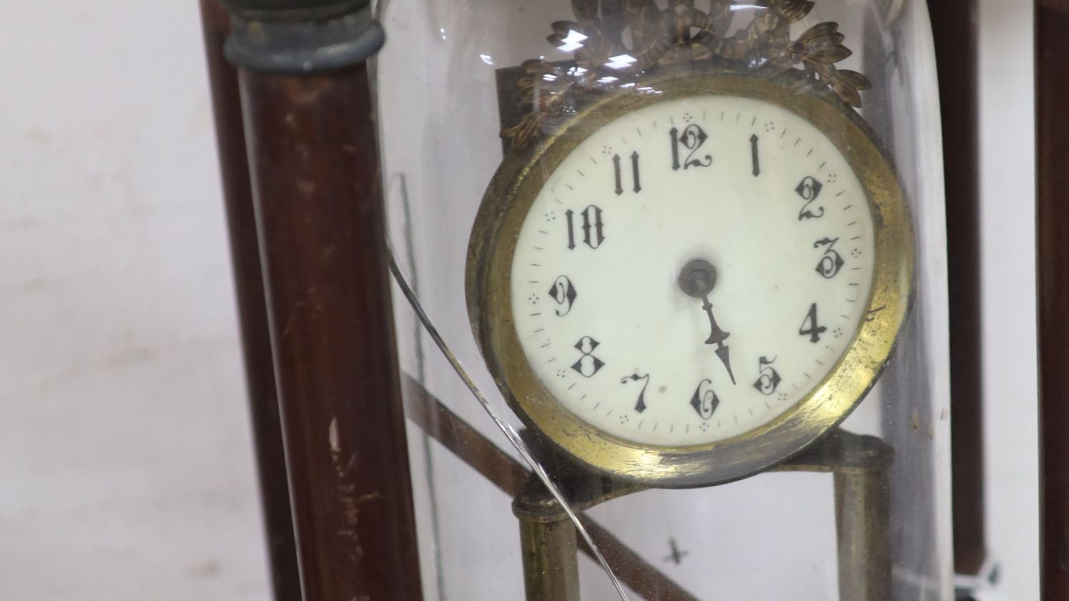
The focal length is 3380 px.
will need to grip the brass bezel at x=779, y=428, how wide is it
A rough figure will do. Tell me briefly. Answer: Around 11 cm, I'd say.
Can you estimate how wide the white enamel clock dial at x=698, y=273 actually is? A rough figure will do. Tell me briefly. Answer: roughly 9 cm
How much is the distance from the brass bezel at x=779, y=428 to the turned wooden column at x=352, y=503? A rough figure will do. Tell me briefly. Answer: My estimate is 11 cm.
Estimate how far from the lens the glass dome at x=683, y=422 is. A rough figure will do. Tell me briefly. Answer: 81 cm.
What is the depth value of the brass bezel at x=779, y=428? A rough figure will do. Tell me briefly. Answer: Looks like 82 cm.
